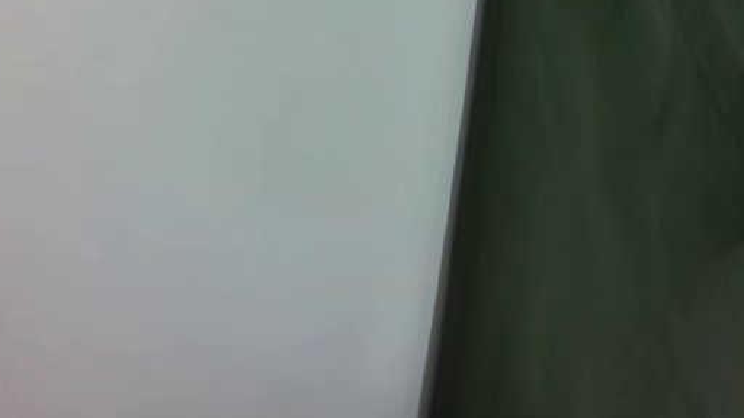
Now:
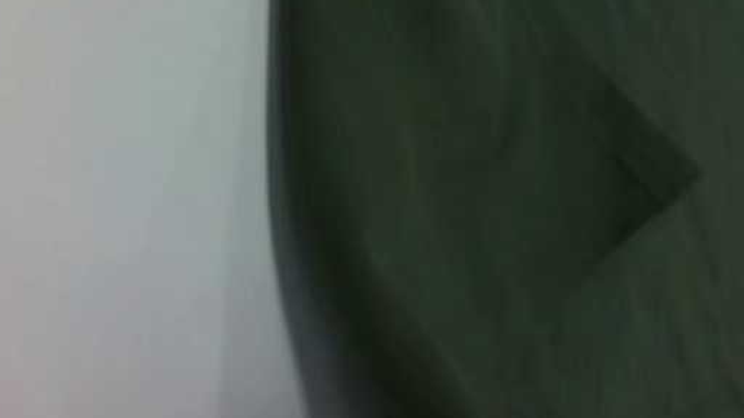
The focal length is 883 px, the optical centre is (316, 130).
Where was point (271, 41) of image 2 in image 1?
[483, 1]
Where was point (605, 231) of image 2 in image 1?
[738, 220]
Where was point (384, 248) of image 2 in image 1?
[561, 194]
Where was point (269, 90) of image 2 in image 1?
[479, 43]
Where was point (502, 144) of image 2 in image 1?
[659, 124]
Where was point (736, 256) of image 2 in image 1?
out of view
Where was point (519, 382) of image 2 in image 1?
[654, 339]
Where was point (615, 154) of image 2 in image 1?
out of view
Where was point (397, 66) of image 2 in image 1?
[585, 37]
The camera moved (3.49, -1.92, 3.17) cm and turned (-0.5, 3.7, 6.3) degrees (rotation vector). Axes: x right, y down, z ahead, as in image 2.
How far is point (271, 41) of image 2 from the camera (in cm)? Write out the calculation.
In image 1: (483, 1)
Lens distortion: small
Corrected for the turn = (483, 1) rotated by (0.5, -3.7, -6.3) degrees = (409, -20)
Disparity in x = 409 − 271 = 138 px
Pixels from centre = 409 − 316 = 93 px
Depth = (focal length × move right − pixels from centre × move ahead) / disparity = (883 × 3.49 − 93 × 3.17) / 138 = (3081.67 − 294.81) / 138 = 2786.86 / 138 = 20.2 cm
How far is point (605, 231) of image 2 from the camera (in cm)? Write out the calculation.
In image 1: (738, 220)
Lens distortion: small
Corrected for the turn = (738, 220) rotated by (0.5, -3.7, -6.3) degrees = (676, 167)
Disparity in x = 676 − 605 = 71 px
Pixels from centre = 676 − 316 = 360 px
Depth = (focal length × move right − pixels from centre × move ahead) / disparity = (883 × 3.49 − 360 × 3.17) / 71 = (3081.67 − 1141.2) / 71 = 1940.47 / 71 = 27.3 cm
